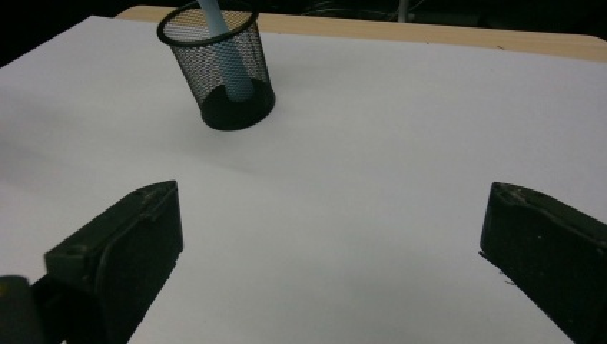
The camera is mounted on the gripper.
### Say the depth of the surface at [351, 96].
roughly 12.9 inches

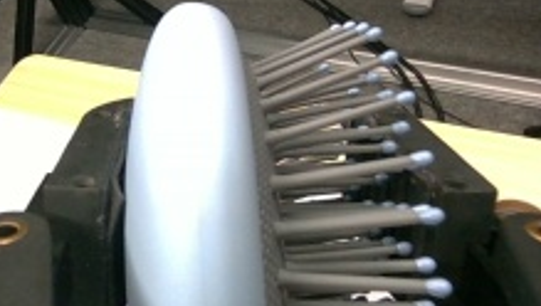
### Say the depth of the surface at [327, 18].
roughly 58.5 inches

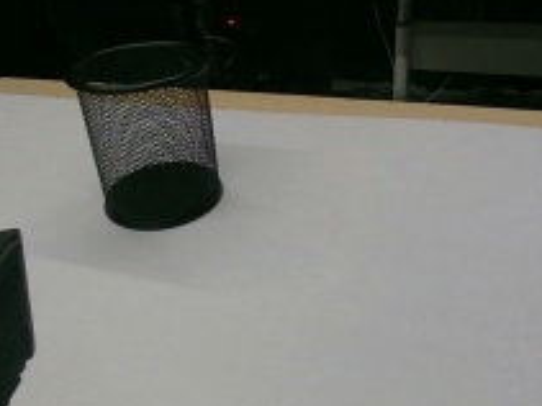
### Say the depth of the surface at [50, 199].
roughly 15.9 inches

